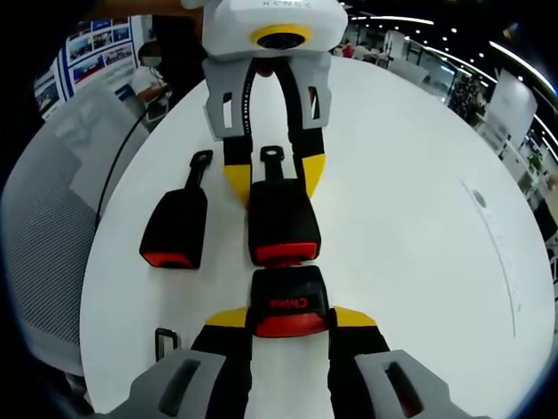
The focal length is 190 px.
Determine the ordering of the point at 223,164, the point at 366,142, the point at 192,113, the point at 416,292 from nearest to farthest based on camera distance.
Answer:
the point at 416,292 < the point at 223,164 < the point at 366,142 < the point at 192,113

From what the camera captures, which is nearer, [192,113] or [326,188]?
[326,188]

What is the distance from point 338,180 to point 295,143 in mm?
76

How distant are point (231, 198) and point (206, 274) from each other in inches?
3.27

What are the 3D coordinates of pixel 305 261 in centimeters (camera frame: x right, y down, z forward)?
(2.2, 4.3, 15.1)

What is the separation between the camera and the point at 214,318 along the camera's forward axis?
0.276 feet

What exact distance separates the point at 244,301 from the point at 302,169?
122 mm

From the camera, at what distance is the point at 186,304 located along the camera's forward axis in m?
0.129

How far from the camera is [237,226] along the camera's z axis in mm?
172

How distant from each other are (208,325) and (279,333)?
1.79 inches

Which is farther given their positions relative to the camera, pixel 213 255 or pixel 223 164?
pixel 223 164

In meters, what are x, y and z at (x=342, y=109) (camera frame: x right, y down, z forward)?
(0.127, -0.204, 0.329)

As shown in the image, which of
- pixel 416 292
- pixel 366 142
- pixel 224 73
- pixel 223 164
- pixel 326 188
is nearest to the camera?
pixel 224 73

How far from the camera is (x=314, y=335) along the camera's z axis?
0.379 ft

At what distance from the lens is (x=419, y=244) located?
155 millimetres

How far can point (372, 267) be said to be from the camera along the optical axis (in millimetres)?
145

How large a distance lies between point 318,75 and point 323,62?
0.042 feet

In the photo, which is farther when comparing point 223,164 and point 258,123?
point 258,123

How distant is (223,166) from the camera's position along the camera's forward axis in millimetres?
224

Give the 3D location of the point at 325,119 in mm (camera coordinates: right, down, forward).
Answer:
(40, -79, 148)

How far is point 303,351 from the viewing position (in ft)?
0.355

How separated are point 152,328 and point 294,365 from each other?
124 millimetres

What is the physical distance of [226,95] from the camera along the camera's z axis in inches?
4.67
